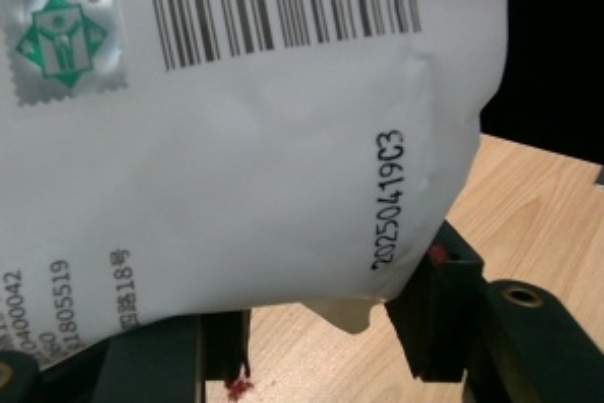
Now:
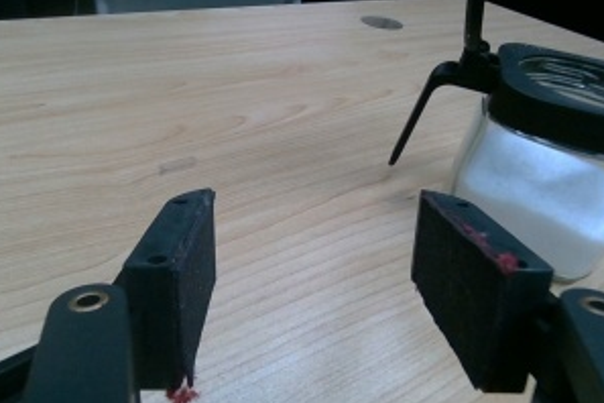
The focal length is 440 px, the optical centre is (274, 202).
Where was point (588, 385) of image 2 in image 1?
on the gripper
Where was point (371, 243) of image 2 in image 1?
out of view
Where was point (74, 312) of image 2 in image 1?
on the gripper
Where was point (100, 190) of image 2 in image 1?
out of view
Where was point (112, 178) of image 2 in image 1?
out of view
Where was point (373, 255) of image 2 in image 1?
out of view
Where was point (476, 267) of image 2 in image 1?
on the gripper
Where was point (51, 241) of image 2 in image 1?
out of view
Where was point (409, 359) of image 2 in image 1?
out of view
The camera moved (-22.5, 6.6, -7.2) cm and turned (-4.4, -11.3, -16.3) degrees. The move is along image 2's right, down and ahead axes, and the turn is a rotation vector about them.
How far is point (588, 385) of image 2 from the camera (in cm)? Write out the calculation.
In image 1: it moves with the camera, so can't triangulate
Depth ≈ 5.5 cm
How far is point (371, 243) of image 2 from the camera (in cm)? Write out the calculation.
In image 1: out of view, so can't triangulate
Depth ≈ 21.3 cm
